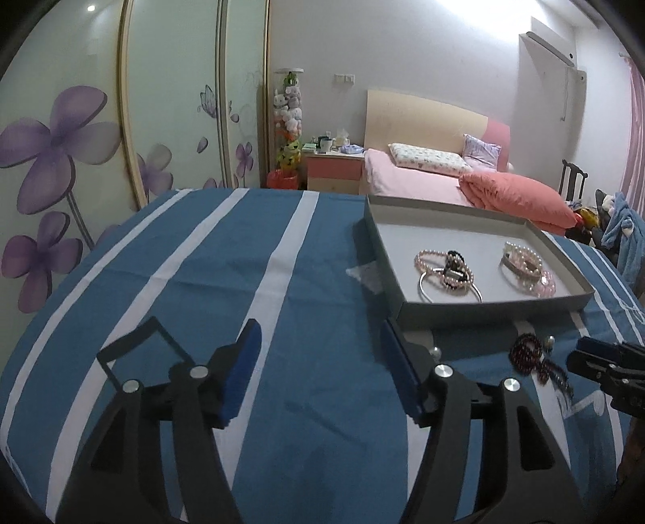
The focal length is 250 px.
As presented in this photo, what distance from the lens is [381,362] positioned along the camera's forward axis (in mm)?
171

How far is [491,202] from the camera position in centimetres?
105.5

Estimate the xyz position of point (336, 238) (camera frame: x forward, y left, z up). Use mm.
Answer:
(305, -17, 30)

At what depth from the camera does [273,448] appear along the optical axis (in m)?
0.117

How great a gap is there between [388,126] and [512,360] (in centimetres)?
214.9

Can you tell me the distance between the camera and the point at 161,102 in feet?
2.271

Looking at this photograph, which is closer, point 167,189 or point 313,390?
point 313,390

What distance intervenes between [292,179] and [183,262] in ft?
5.757

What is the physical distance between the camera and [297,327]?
0.195 m

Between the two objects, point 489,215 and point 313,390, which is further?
point 489,215

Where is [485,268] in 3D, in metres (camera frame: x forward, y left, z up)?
(0.267, -0.208, -0.007)

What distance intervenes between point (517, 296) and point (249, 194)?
0.440 metres

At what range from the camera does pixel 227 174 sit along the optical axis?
4.702ft

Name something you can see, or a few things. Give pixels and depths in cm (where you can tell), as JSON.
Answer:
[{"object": "grey shallow tray", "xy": [483, 310], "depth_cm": 17.7}, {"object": "small clear bag", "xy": [365, 275]}, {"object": "dark red bead necklace", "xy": [528, 355]}]

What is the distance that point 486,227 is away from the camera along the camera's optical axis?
1.124 ft

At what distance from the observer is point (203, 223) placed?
0.326m

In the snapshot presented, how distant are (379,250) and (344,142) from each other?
1.950 meters

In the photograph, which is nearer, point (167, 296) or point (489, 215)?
point (167, 296)
